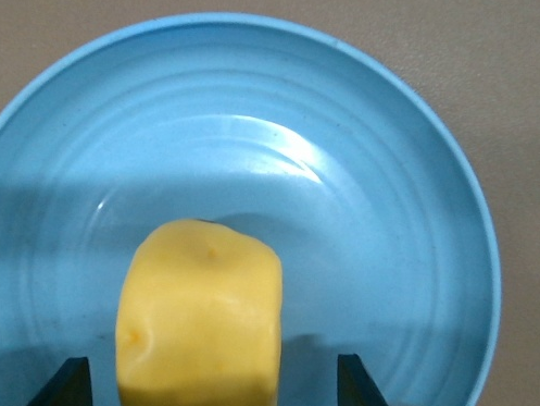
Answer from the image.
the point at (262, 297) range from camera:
13.1 cm.
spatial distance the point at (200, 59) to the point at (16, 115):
6.5 cm.
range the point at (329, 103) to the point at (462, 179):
5.1 cm.
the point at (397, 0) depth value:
16.1 cm.
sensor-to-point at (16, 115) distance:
13.7 cm.
